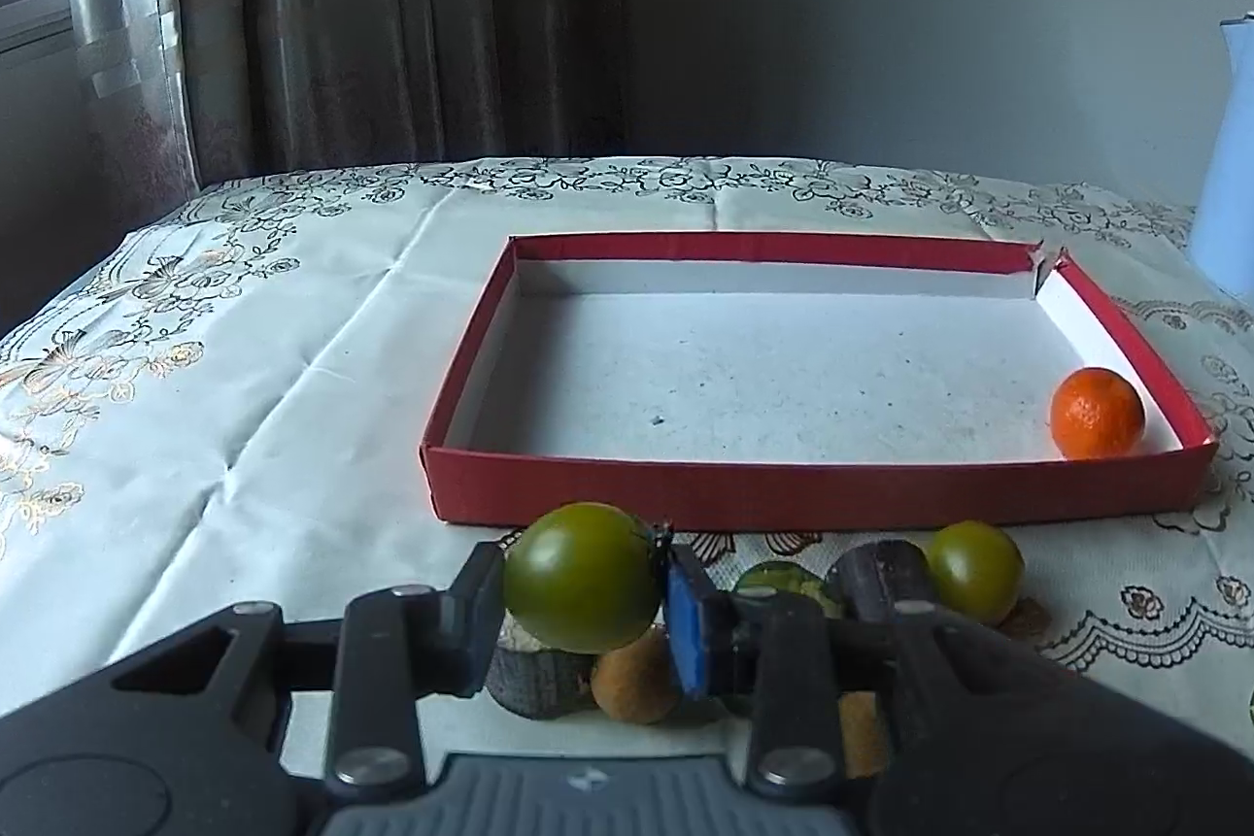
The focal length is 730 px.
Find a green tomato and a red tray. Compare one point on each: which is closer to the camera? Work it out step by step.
Green tomato: at (584, 590), depth: about 13.4 cm
Red tray: at (802, 491), depth: about 22.3 cm
Comparison: 13.4 < 22.3
Answer: green tomato
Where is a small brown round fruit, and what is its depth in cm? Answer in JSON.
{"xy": [634, 687], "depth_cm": 17.3}
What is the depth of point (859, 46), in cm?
100.5
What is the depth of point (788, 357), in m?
0.329
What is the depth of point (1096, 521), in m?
0.228
